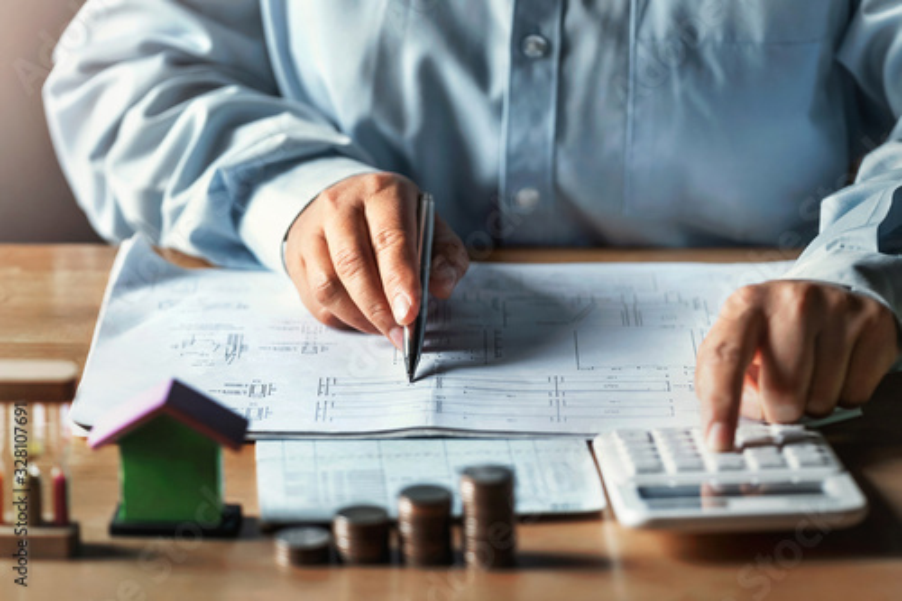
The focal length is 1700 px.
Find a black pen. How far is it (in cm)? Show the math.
Pixel: (424, 286)
Edges: (412, 381), (430, 195)
Apparent span = sqrt((430 - 412)^2 + (381 - 195)^2) = 187 px
Actual span ≈ 12.2 cm
Distance = focal length * actual span / apparent span = 1700 * 12.2 / 187 = 110.9 cm
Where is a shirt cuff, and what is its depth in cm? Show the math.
Pixel: (289, 204)
Edges: (246, 244), (347, 157)
Apparent span = sqrt((347 - 246)^2 + (244 - 157)^2) = 133 px
Actual span ≈ 10.2 cm
Distance = focal length * actual span / apparent span = 1700 * 10.2 / 133 = 130.4 cm
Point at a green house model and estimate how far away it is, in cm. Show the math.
Pixel: (172, 461)
Edges: (163, 383), (181, 527)
Apparent span = sqrt((181 - 163)^2 + (527 - 383)^2) = 145 px
Actual span ≈ 7.8 cm
Distance = focal length * actual span / apparent span = 1700 * 7.8 / 145 = 91.4 cm
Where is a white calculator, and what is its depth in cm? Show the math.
Pixel: (727, 479)
Edges: (601, 471), (861, 493)
Apparent span = sqrt((861 - 601)^2 + (493 - 471)^2) = 261 px
Actual span ≈ 14.3 cm
Distance = focal length * actual span / apparent span = 1700 * 14.3 / 261 = 93.1 cm
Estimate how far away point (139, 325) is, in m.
1.17
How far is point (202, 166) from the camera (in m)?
1.40
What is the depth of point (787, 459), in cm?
94.8
